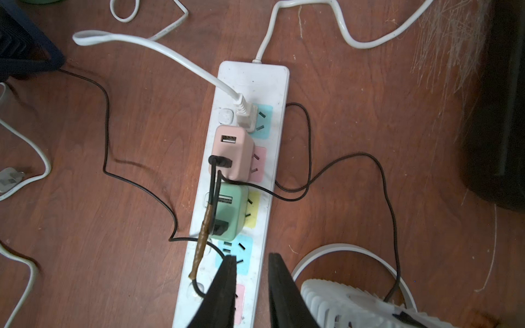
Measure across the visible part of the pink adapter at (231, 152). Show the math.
Real size ≈ 3.8 cm
Edge pixels: (227, 178), (237, 126)
Size in pixels = √((237 - 227)² + (178 - 126)²) = 53 px
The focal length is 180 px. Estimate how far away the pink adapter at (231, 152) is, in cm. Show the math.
Distance = focal length × real size / size in pixels = 180 × 3.8 / 53 = 12.9 cm
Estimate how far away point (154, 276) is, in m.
0.213
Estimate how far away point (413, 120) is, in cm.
20.7
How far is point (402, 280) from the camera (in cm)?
18.5
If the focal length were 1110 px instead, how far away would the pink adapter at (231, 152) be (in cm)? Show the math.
Distance = focal length × real size / size in pixels = 1110 × 3.8 / 53 = 79.6 cm
